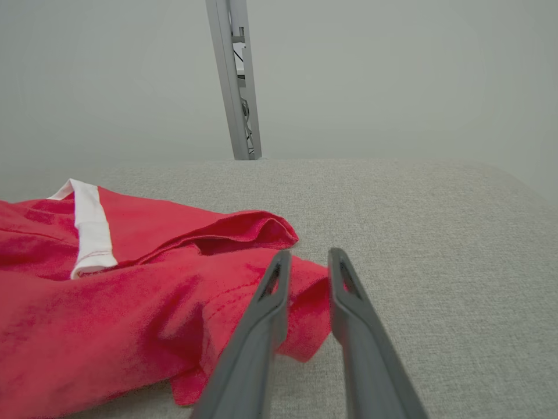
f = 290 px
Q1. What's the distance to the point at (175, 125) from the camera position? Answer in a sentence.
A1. The camera is separated from the point at (175, 125) by 629 mm.

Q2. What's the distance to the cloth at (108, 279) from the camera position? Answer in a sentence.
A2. The camera is separated from the cloth at (108, 279) by 143 mm.

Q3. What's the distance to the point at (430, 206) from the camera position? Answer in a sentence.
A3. The camera is separated from the point at (430, 206) by 282 mm.

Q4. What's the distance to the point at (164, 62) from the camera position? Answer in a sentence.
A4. The camera is separated from the point at (164, 62) by 558 mm.

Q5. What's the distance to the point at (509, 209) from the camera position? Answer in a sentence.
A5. The camera is separated from the point at (509, 209) by 275 mm.

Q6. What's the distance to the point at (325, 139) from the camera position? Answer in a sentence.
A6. The camera is separated from the point at (325, 139) by 632 mm.

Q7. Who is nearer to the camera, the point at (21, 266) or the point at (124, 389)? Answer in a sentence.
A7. Out of the point at (21, 266) and the point at (124, 389), closest to the camera is the point at (124, 389).

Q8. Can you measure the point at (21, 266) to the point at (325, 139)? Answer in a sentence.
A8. Going straight from the point at (21, 266) to the point at (325, 139) covers 551 mm.

